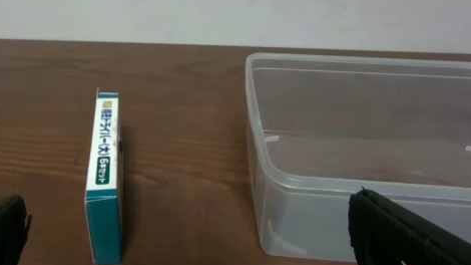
Depth estimate for the container at (x=388, y=125), please. [m] Leave out the unit. 0.366
Quick one: fingertip distance to the box at (x=102, y=198) (m)? Leave out the unit. 0.137
How far should you strafe to line up with the container at (x=388, y=125) (m)? Leave out the unit. Positive means right. 0.226
